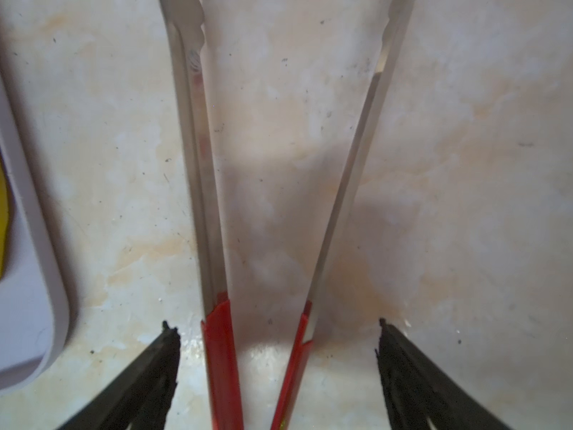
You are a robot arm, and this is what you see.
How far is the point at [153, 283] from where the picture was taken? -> 12.5 centimeters
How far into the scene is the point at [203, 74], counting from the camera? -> 11.8 centimeters
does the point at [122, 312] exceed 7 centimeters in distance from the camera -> yes
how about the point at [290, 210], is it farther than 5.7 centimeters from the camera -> yes
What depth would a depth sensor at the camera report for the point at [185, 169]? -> 12.1 centimeters
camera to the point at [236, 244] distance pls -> 11.9 centimeters
